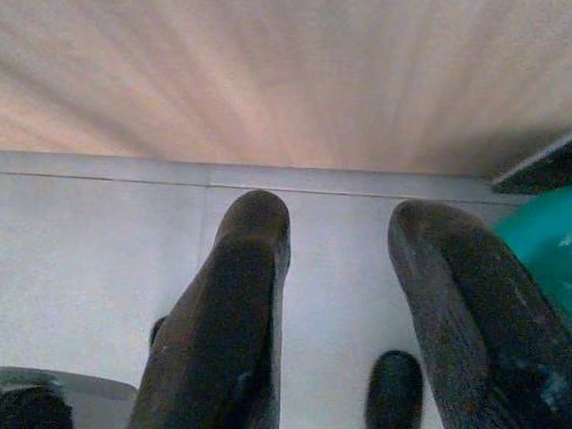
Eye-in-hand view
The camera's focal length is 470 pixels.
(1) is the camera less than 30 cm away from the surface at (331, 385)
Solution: No
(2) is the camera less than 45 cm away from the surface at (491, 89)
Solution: Yes
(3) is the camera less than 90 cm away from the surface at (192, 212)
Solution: Yes
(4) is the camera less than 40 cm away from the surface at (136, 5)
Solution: Yes
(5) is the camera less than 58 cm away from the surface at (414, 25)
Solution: Yes
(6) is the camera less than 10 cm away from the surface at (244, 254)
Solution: Yes
